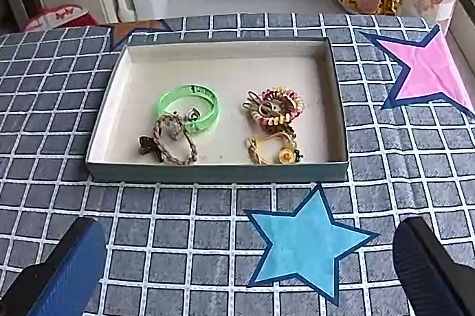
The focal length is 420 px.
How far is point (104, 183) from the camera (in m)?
0.470
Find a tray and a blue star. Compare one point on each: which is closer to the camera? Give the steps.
Tray: at (233, 69), depth ≈ 58.1 cm
Blue star: at (306, 242), depth ≈ 41.0 cm
Depths: 41.0 < 58.1
Closer: blue star
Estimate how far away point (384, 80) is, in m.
0.556
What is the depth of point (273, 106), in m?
0.512
